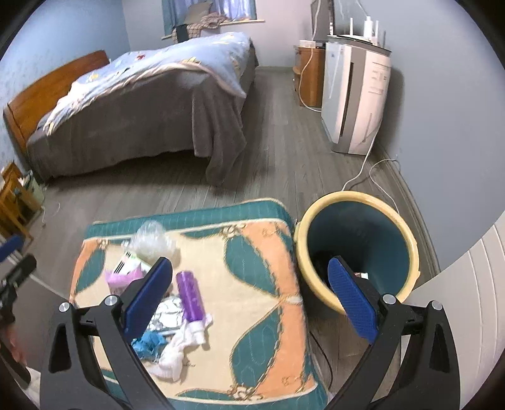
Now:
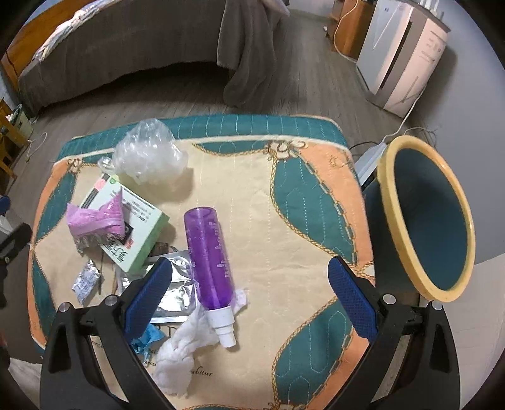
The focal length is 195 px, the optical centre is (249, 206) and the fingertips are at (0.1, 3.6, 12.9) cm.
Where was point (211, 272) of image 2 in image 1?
[191, 304]
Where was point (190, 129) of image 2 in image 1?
[176, 223]
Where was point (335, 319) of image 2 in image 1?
[265, 330]
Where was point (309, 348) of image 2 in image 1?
[250, 348]
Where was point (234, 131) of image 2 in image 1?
[202, 223]
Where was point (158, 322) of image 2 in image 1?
[165, 334]
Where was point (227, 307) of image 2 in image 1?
[199, 320]
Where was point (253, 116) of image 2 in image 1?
[213, 210]
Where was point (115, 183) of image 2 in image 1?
[135, 259]
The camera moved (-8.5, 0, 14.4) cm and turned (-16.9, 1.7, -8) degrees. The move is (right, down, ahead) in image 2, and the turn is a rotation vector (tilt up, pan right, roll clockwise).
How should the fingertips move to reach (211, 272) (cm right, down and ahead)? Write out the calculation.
In image 1: (191, 304)
Lens distortion: too large to triangulate
Depth by eye ≈ 14.7 cm
Right of the camera ≈ -3.1 cm
Down from the camera ≈ 5.3 cm
Offset = (right, down, depth) − fingertips = (-3.1, 5.3, 14.7) − (0.1, 3.6, 12.9) = (-3.2, 1.7, 1.8) cm
Is that point where the fingertips would close? no
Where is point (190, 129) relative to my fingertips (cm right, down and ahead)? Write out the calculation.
In image 1: (176, 223)
Lens distortion: too large to triangulate
Depth by eye ≈ 23.1 cm
Right of the camera ≈ -7.7 cm
Down from the camera ≈ -10.0 cm
Offset = (right, down, depth) − fingertips = (-7.7, -10.0, 23.1) − (0.1, 3.6, 12.9) = (-7.8, -13.6, 10.2) cm
Is that point where the fingertips would close? no
